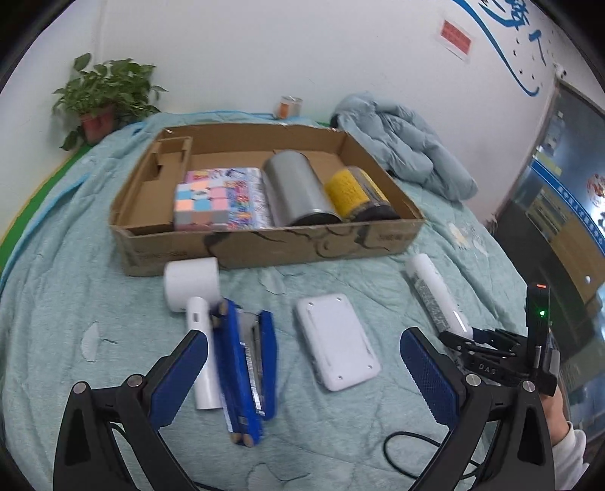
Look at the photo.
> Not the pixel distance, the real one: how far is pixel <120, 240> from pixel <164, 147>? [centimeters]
I get 30.2 cm.
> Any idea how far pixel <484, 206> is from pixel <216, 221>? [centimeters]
Somewhere around 270.7 cm.
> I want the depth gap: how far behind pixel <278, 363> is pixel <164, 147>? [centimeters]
Approximately 16.6 cm.
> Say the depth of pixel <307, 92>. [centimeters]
I'd say 84.8 cm.
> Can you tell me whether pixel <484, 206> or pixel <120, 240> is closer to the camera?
Pixel <120, 240>, I think.
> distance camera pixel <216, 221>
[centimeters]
About 25.4 cm.
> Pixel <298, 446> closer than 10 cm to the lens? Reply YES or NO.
NO
